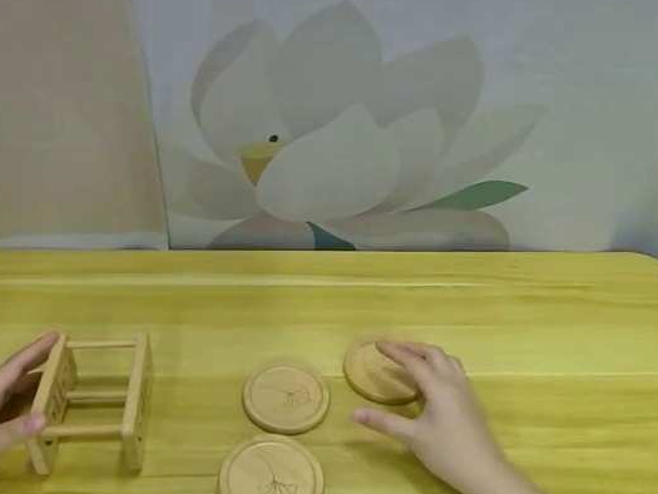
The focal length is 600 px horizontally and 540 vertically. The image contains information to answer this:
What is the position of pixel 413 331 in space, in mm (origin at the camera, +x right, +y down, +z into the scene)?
(84, 93, 637)

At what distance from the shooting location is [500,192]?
2.312ft

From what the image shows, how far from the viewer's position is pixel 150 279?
659mm

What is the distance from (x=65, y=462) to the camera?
0.483 meters

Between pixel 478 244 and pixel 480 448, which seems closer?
pixel 480 448

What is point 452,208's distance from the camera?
71.8cm

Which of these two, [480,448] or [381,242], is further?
[381,242]

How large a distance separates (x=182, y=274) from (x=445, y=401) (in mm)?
327

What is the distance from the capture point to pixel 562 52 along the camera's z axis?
58.3 centimetres

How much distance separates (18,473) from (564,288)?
58.0 cm

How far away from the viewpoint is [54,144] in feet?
1.885

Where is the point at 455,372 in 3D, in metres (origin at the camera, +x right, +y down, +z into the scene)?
(0.102, 0.113, 0.524)

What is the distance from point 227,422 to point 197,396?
4.0 centimetres

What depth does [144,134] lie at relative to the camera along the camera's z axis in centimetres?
57.6

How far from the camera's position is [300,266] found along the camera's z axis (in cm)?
70.3

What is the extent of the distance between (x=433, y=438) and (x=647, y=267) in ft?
1.377

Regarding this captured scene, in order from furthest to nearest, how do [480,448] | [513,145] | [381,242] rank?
[381,242] > [513,145] > [480,448]

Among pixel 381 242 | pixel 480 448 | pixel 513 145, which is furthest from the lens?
pixel 381 242

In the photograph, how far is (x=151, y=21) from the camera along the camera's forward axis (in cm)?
49.8

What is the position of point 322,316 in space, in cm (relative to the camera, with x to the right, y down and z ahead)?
(-0.8, 7.9, 64.2)

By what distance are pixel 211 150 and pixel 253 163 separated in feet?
0.164

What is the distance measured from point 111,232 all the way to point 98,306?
0.332 feet

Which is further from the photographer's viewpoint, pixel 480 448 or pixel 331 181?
pixel 331 181
